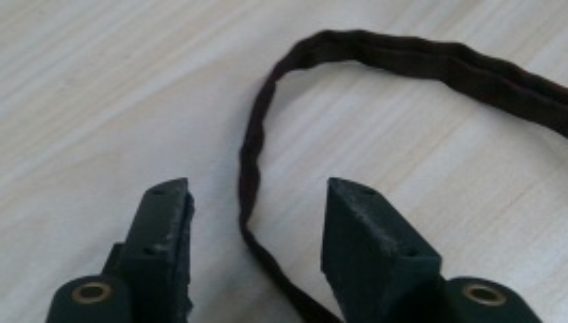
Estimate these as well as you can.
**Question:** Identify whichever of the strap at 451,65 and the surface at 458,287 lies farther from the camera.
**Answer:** The strap at 451,65

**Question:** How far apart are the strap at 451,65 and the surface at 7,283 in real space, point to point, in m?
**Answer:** Around 0.147 m

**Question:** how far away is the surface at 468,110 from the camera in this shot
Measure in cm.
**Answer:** Around 14.9 cm

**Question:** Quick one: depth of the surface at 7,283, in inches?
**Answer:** Around 4.7 in

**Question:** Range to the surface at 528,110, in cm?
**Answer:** Around 14.8 cm

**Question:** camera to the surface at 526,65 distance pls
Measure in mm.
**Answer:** Around 156 mm

